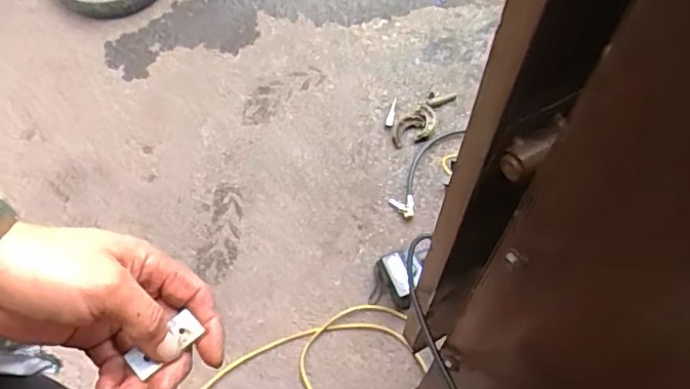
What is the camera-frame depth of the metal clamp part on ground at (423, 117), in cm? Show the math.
Edges: (394, 146), (455, 94)
Real size across the view ≈ 21.0 cm
Size in pixels = √((455 - 394)² + (146 - 94)²) = 80 px
Focal length ≈ 580 px
Depth = focal length · real size / size in pixels = 580 · 21.0 / 80 = 152.2 cm
